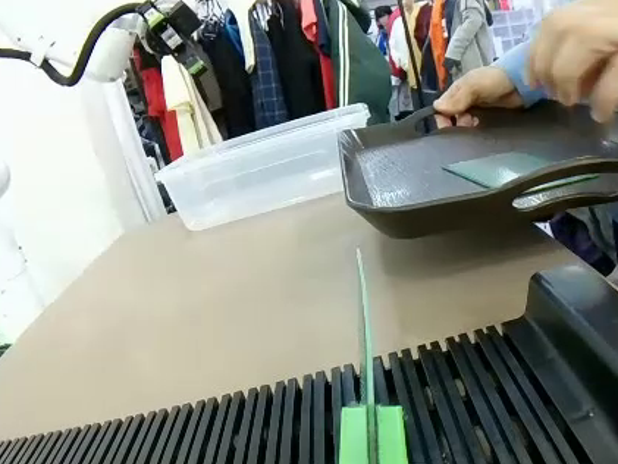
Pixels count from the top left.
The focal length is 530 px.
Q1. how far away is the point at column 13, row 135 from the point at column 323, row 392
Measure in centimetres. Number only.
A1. 204.8

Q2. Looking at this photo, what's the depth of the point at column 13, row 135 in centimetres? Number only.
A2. 186.2

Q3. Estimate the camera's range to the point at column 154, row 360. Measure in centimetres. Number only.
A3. 40.5

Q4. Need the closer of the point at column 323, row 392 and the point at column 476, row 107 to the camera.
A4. point at column 323, row 392

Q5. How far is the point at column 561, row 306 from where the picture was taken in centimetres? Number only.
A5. 22.3

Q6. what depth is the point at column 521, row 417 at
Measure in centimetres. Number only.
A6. 19.5

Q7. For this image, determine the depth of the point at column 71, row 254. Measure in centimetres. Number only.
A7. 198.5

